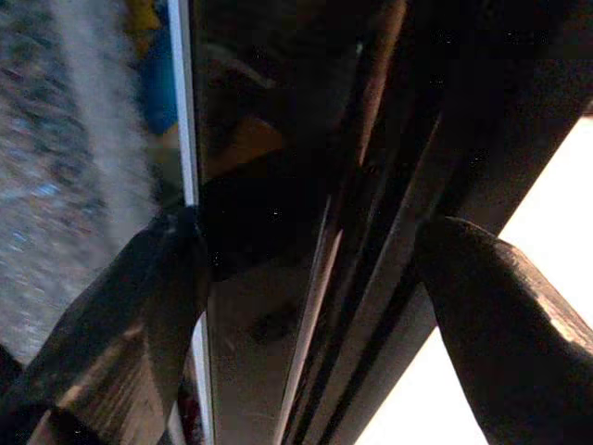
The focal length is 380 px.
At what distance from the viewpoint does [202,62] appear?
0.067m

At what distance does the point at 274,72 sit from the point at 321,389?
0.422 ft

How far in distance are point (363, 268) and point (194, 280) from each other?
0.049m

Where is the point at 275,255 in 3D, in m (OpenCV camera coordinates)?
(-0.005, 0.009, 0.094)

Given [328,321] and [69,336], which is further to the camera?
[328,321]

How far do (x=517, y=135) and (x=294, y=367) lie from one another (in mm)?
97

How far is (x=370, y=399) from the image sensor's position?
15.4 centimetres

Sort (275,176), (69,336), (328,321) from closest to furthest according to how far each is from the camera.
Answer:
1. (69,336)
2. (275,176)
3. (328,321)

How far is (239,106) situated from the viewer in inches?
2.80

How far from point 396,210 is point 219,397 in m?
0.100

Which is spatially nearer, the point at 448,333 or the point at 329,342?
the point at 448,333

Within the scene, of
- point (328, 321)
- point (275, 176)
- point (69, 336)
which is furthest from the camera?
point (328, 321)

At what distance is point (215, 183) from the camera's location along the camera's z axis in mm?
81

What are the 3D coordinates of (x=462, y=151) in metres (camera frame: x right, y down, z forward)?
(0.039, -0.015, 0.087)

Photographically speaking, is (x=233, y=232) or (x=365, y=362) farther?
(x=365, y=362)

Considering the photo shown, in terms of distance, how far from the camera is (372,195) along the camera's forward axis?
0.303ft

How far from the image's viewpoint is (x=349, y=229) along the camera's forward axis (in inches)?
3.82

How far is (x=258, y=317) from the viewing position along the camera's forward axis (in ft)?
0.352

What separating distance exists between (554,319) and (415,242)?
4.4 centimetres

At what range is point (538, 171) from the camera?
86 millimetres

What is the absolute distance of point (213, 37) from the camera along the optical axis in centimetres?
6.4

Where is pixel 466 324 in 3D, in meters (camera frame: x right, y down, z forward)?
(0.034, 0.021, 0.076)

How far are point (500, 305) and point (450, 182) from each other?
0.115 ft
